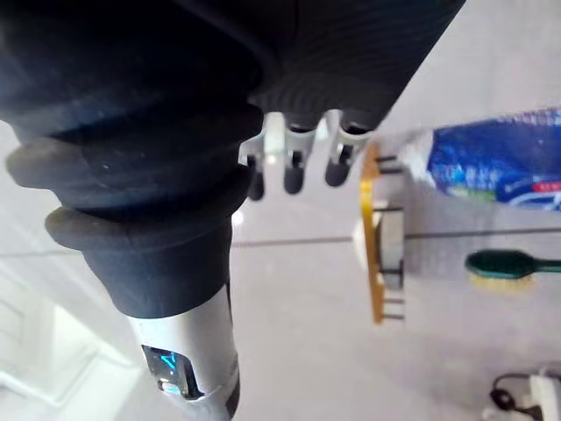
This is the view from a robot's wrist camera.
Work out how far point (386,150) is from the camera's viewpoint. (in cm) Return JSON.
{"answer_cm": 36.4}
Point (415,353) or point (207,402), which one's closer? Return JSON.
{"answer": "point (207,402)"}
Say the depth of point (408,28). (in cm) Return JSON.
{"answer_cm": 6.7}
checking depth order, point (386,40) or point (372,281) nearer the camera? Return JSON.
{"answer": "point (386,40)"}
